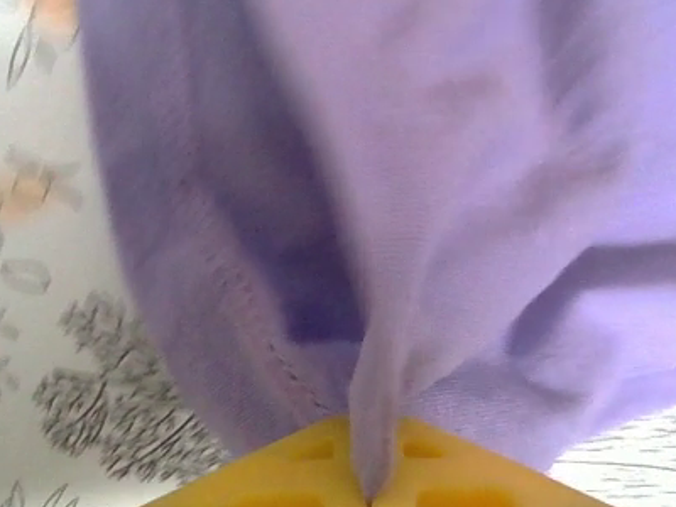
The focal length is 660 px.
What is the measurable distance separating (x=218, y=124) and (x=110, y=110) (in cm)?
2.2

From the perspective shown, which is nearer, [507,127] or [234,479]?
[234,479]

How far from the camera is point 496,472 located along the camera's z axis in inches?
2.93

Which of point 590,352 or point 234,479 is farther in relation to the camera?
point 590,352

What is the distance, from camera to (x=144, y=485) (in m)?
0.137

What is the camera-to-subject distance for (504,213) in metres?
0.142

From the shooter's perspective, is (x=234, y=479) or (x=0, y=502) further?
(x=0, y=502)

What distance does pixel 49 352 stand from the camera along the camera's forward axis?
5.25 inches

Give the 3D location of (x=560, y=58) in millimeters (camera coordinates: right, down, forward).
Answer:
(51, -44, 145)

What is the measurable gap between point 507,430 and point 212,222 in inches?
3.01

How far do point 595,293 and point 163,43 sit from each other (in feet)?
0.350

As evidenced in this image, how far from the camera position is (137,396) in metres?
0.136

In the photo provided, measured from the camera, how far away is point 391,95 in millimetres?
139

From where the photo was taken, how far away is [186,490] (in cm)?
7.3

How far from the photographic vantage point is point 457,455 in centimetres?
7.9

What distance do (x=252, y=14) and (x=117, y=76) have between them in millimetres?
31

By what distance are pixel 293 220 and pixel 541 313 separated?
0.058 m

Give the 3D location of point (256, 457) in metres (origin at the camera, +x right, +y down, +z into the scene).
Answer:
(-0.010, 0.024, 0.080)

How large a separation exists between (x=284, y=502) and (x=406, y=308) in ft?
0.222

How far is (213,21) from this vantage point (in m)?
0.134

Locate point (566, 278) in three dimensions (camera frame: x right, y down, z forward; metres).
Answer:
(0.051, 0.005, 0.145)
